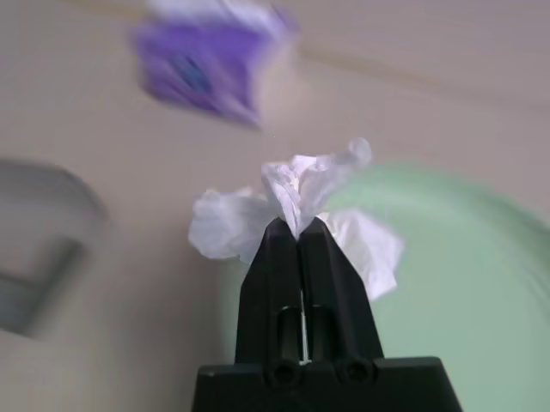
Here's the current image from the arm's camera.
Operator: Does point 73,378 or point 140,263 sit farther from the camera?
Robot: point 140,263
Operator: Is point 137,348 set back farther from the camera than point 536,154?
Robot: no
Operator: How far apart, point to point, are point 140,263 and point 137,348 in centimeters?
Robot: 5.3 cm
Operator: distance from camera to point 323,137 in centimeters?
Robot: 29.6 cm
Operator: Find the depth of point 397,299. Report lengths in centimeters.
Robot: 19.0 cm
Operator: How far from point 536,154 is point 73,378 in centimeters?
Robot: 37.2 cm
Operator: Tell me the distance from the camera to point 259,73. Report lengths in centimeters.
Robot: 27.7 cm
